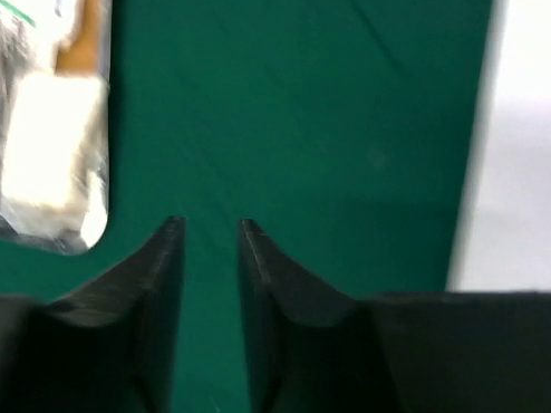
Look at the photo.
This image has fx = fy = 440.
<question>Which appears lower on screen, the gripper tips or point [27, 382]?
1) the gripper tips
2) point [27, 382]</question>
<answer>2)</answer>
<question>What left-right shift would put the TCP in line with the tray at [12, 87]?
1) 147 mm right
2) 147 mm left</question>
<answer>2)</answer>
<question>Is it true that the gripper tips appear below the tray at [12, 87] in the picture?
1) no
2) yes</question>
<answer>2)</answer>
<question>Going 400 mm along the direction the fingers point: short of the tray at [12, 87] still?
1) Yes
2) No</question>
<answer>2)</answer>
